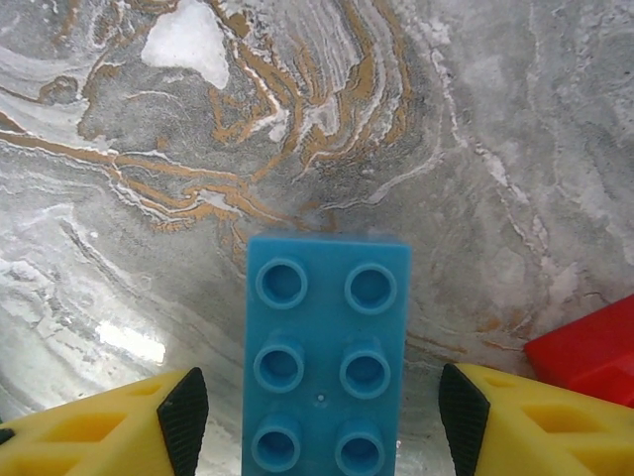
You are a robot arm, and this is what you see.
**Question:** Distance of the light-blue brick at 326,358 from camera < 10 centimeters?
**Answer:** Yes

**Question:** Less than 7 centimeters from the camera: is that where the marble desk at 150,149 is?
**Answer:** No

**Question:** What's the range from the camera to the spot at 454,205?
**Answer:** 9.0 centimeters

